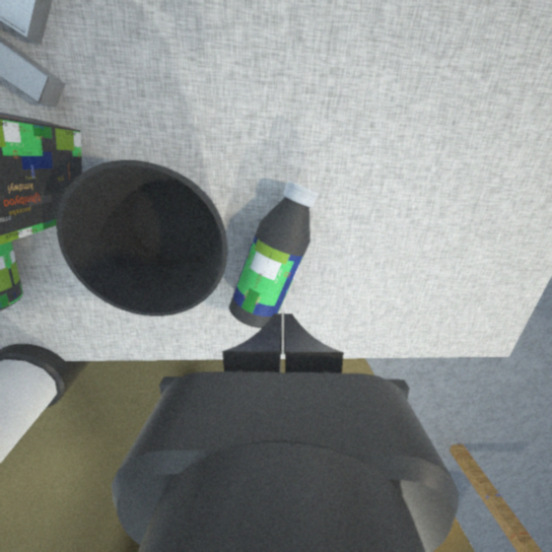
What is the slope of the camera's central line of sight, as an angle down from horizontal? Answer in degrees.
About 66 degrees.
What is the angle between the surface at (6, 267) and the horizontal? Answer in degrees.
About 88 degrees.
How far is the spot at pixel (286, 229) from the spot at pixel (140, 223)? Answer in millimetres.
About 149 mm.
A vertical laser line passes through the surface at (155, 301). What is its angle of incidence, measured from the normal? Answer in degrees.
About 81 degrees.
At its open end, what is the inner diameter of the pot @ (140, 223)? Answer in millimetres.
About 113 mm.
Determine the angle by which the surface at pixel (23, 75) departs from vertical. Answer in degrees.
About 90 degrees.
